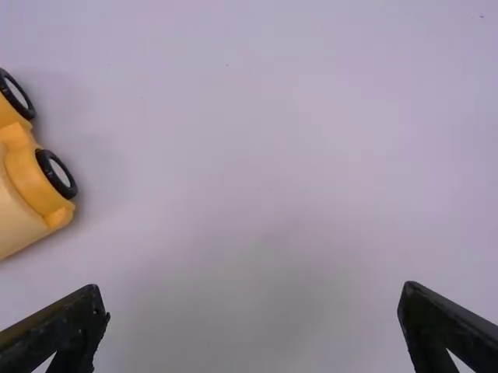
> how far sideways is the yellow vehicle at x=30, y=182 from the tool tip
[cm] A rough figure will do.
In the left-right direction, the yellow vehicle at x=30, y=182 is displaced from the claw by 9 centimetres to the left.
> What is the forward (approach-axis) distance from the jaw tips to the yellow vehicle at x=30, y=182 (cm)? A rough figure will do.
The along-axis distance from the fingertips to the yellow vehicle at x=30, y=182 works out to 5 centimetres.
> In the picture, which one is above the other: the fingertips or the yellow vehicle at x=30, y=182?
In the picture, the yellow vehicle at x=30, y=182 is above the fingertips.
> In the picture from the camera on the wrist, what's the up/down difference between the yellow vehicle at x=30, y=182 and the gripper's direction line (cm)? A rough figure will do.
In the end effector frame, the vertical misalignment between the approach axis and the yellow vehicle at x=30, y=182 is 2 centimetres up.
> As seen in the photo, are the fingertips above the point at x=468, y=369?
Yes.
